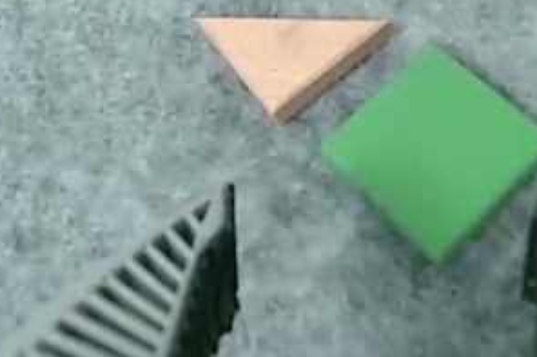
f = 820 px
If a tracker's offset is estimated x minus true x (rightward positive), and it put the estimate on the tan triangle when the truth was the green square, is the offset positive or negative? Negative.
Which side of the frame should the arm head for if it wants to touch the green square: left or right? Right.
